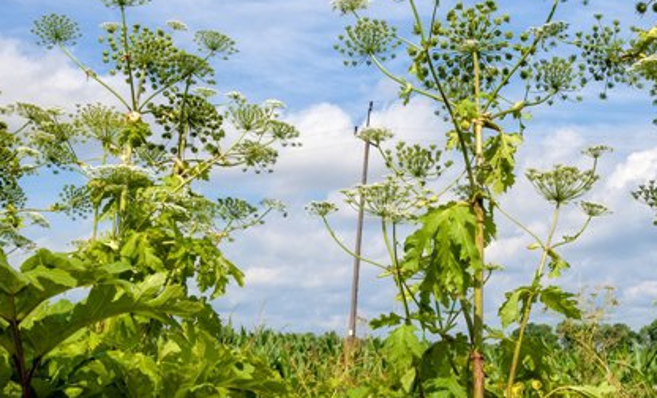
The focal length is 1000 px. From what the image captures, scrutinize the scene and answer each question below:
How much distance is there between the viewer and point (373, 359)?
1000cm

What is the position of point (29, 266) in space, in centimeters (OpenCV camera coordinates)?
(-119, 27, 411)

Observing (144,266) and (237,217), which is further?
(237,217)

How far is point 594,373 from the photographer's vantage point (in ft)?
29.2

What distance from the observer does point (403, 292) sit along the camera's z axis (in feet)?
14.3

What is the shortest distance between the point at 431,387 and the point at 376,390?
0.39 meters

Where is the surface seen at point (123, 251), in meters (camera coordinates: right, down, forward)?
(-1.08, 0.28, 5.41)

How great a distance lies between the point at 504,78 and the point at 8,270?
92.4 inches

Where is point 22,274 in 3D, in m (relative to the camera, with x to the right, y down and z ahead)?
(-1.17, 0.29, 3.94)

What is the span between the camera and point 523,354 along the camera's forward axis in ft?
14.8

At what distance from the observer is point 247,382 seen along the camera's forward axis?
458 centimetres

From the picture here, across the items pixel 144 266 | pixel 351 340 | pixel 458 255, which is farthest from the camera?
pixel 351 340

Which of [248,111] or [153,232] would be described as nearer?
[153,232]

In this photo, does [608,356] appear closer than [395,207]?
No

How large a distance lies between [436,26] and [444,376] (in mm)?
1667

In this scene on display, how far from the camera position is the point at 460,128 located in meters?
4.38

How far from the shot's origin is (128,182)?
19.5 ft

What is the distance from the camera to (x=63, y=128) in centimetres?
693

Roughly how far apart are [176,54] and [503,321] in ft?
10.9

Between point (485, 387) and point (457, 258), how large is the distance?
726mm

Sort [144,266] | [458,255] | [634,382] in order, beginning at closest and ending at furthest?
1. [458,255]
2. [144,266]
3. [634,382]

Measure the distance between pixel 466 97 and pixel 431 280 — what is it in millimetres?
999

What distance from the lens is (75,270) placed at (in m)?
4.08
